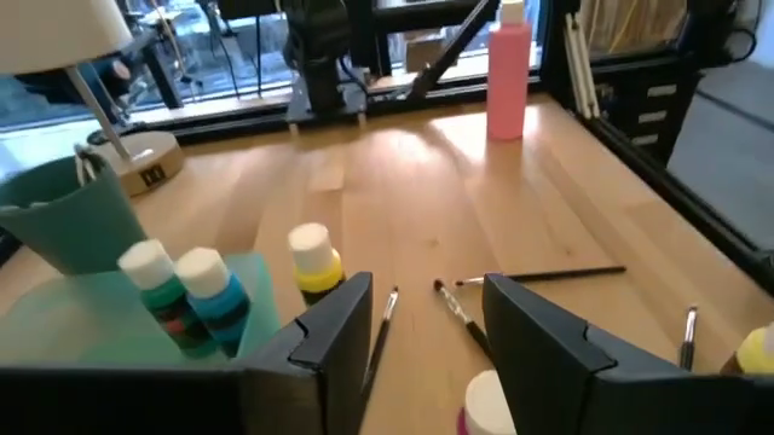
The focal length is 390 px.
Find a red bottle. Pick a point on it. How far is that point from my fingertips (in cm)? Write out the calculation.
Where the fingertips would meet: pixel (427, 289), depth ≈ 11.0 cm
Red bottle: pixel (509, 38), depth ≈ 43.9 cm
Forward = object depth − fingertip depth = 43.9 − 11.0 = 32.9 cm
Right of the fingertips ≈ 12.4 cm
Down from the fingertips ≈ -22.6 cm
Distance = √(forward² + right² + down²) = √(32.9² + 12.4² + (-22.6)²) = 41.8 cm
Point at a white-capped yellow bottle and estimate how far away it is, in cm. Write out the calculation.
Location: (318, 271)
Edge pixels: (294, 270), (336, 251)
Size in pixels = √((336 − 294)² + (270 − 251)²) = 46 px
Real size ≈ 3.0 cm
Depth = focal length × real size ÷ size in pixels = 390 × 3.0 ÷ 46 = 25.4 cm
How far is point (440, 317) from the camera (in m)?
0.312
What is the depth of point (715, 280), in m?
0.310
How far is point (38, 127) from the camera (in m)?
3.059
